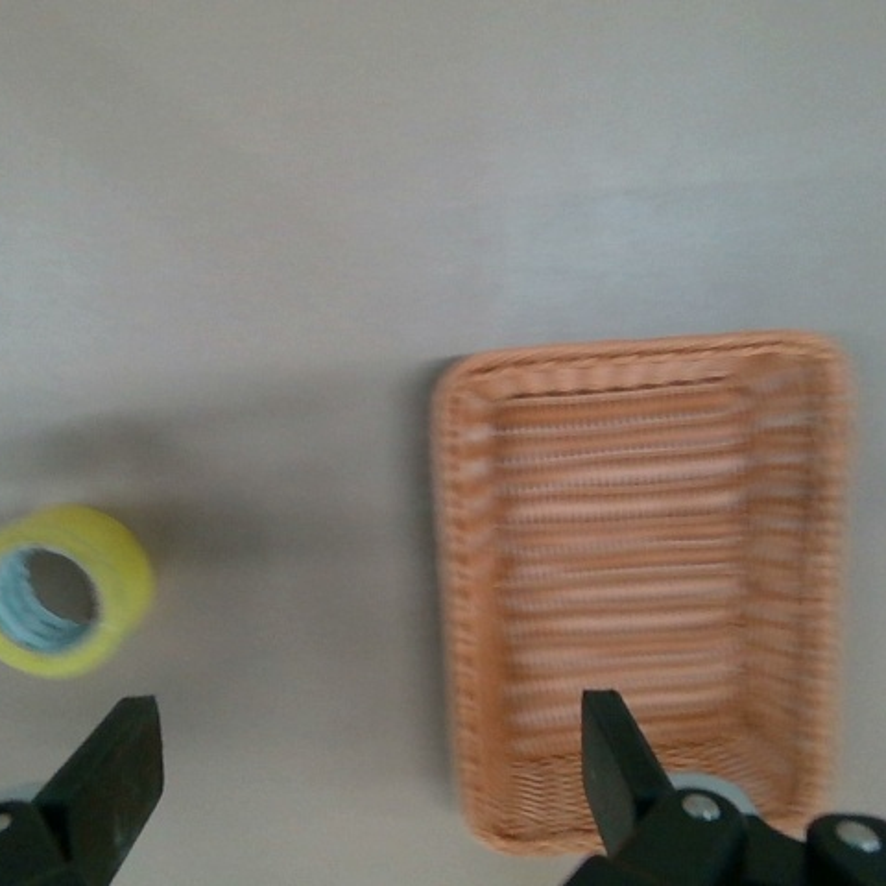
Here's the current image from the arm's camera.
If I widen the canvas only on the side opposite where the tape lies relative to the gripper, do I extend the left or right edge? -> right
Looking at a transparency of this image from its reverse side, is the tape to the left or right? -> right
